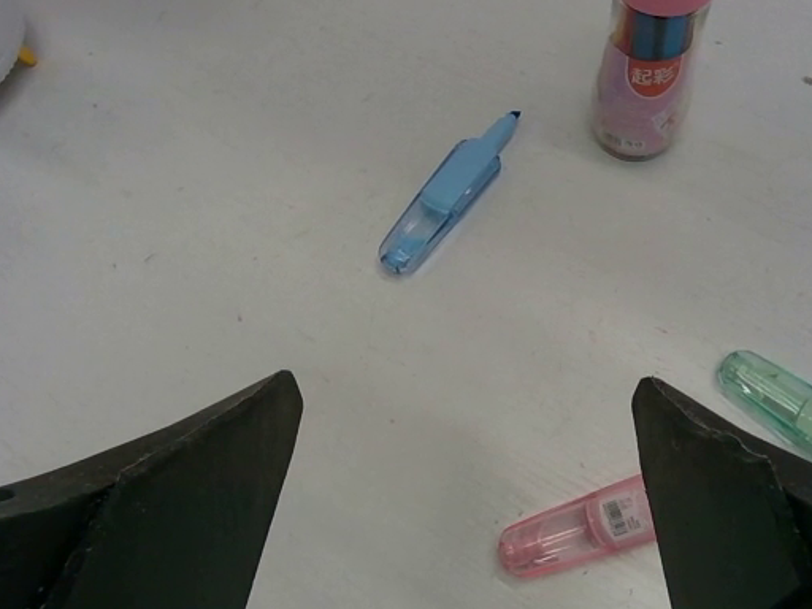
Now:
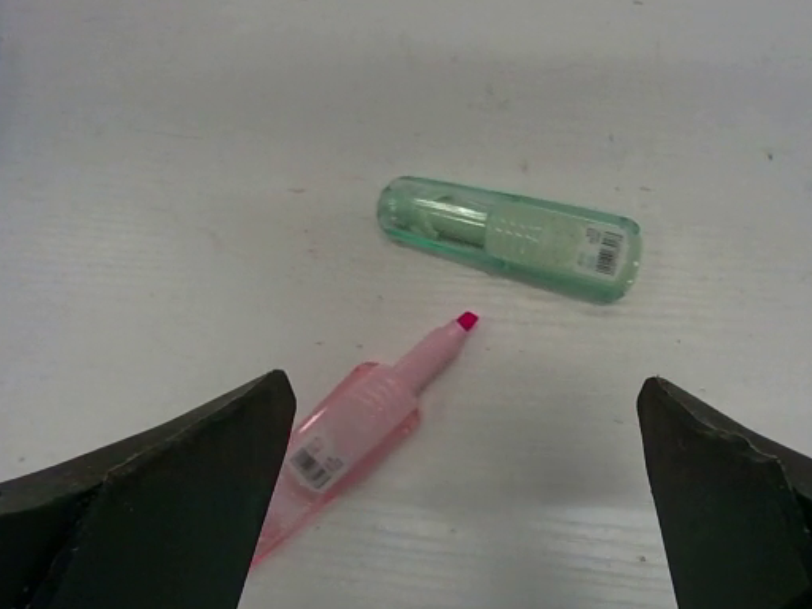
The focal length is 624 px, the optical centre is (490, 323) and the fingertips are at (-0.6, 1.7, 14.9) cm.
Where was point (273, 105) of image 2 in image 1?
[664, 272]
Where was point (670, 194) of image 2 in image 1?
out of view
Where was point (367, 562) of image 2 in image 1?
out of view
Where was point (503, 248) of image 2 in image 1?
[811, 430]
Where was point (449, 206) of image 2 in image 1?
[774, 385]
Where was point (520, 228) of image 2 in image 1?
out of view
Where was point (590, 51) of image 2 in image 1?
out of view
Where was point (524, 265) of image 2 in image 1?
out of view
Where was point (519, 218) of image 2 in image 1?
out of view
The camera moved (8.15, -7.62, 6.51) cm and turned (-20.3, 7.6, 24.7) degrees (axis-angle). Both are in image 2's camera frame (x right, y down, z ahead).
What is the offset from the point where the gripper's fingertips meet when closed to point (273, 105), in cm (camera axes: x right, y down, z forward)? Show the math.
Match in image 1: (664, 272)
Lens distortion: small
Without the rotation = (664, 272) rotated by (20.3, -7.6, -24.7) degrees = (504, -16)
Parallax in x = 504 - 273 = 231 px
Pixels from centre = 504 - 490 = 14 px
Depth = (focal length * move right - pixels from centre * move ahead) / parallax = (624 * 8.15 - 14 * 6.51) / 231 = (5085.6 - 91.14) / 231 = 4994.46 / 231 = 21.6 cm
Right of the camera = (x - centre x) * depth / focal length = (273 - 490) * 21.6 / 624 = -7.5 cm
Down from the camera = (y - centre y) * depth / focal length = (105 - 323) * 21.6 / 624 = -7.5 cm
Offset = (right, down, depth) - fingertips = (-7.5, -7.5, 21.6) - (-0.6, 1.7, 14.9) = (-6.9, -9.2, 6.7) cm
Between the fingers? no
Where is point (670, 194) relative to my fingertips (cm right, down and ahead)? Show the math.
Match in image 1: out of view, so can't triangulate
Estimated depth: about 20.7 cm
Right of the camera = (x - centre x) * depth / focal length = (670 - 490) * 20.7 / 624 = 6.0 cm
Down from the camera = (y - centre y) * depth / focal length = (194 - 323) * 20.7 / 624 = -4.3 cm
Offset = (right, down, depth) - fingertips = (6.0, -4.3, 20.7) - (-0.6, 1.7, 14.9) = (6.6, -6.0, 5.8) cm
Between the fingers? no
